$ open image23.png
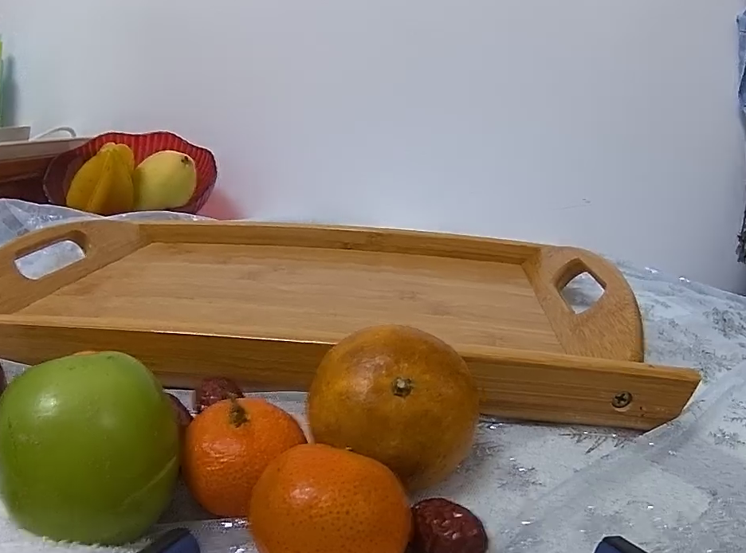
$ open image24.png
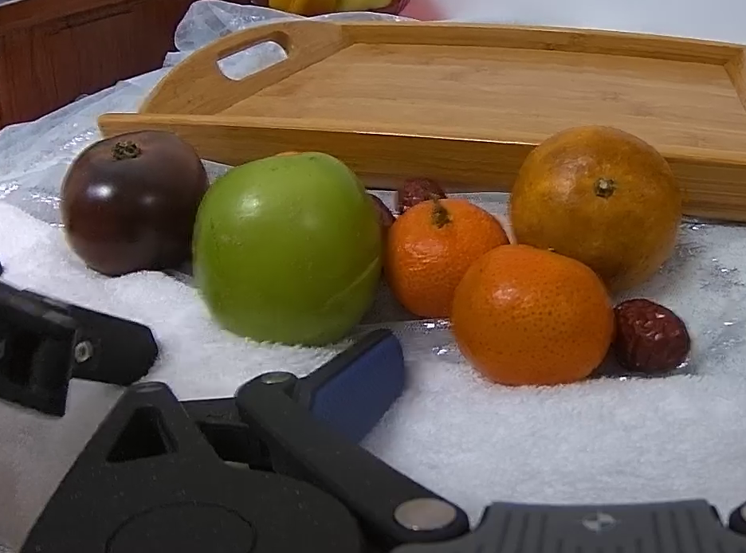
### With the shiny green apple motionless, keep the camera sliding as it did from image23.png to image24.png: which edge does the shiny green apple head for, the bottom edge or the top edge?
The top edge

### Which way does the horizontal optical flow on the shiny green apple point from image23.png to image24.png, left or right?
Right

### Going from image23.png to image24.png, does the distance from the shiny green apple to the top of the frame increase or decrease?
Decrease

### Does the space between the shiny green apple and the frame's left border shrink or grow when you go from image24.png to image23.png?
Shrink

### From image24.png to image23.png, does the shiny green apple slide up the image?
No

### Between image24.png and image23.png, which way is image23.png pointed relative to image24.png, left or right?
Right

